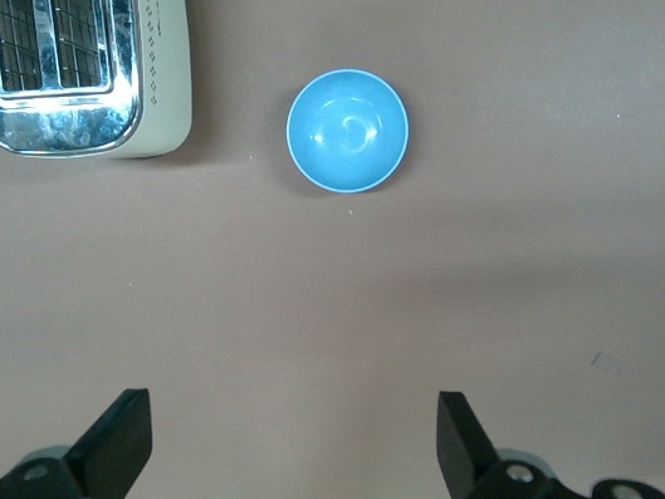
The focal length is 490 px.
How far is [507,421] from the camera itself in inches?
25.84

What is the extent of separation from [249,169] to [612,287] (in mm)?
482

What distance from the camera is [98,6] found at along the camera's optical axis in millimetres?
407

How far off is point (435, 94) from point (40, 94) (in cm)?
41.7

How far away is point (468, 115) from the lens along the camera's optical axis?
58.5 centimetres

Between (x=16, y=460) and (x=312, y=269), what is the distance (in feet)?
1.62

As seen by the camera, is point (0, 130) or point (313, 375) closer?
point (0, 130)

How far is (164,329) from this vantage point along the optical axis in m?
0.64

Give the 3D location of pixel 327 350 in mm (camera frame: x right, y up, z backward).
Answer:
(-7, -131, -640)

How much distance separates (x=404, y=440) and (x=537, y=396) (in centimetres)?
18.6

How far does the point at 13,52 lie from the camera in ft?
1.38

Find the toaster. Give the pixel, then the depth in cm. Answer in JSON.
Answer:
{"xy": [69, 39], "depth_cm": 42.0}

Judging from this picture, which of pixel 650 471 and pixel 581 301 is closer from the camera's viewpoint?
pixel 581 301

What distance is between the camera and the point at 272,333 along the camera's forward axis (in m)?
0.64

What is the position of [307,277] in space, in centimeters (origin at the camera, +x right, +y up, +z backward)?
(-3.2, -3.5, -62.3)

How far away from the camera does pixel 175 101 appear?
502mm

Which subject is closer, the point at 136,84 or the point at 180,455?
the point at 136,84

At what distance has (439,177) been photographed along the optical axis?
60.0cm
